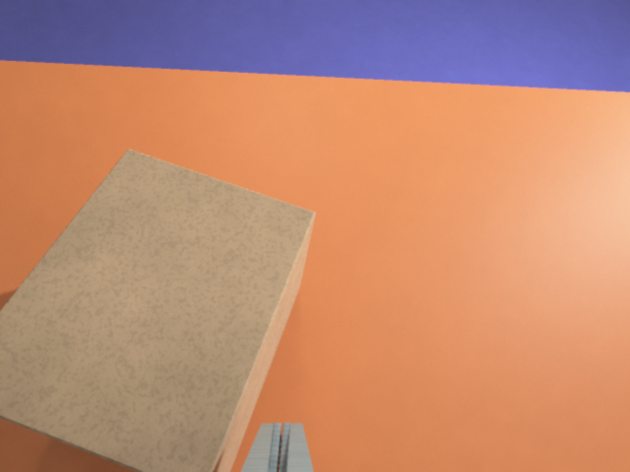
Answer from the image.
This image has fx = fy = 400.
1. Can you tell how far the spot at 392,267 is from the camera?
27.5 cm
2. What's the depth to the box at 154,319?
14.8 cm
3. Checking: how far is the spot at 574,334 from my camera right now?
26.6 cm
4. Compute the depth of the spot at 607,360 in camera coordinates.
25.9 cm
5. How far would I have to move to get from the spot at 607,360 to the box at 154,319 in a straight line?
28.0 cm
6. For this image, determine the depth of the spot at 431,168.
32.5 cm
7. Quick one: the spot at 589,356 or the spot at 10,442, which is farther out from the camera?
The spot at 589,356
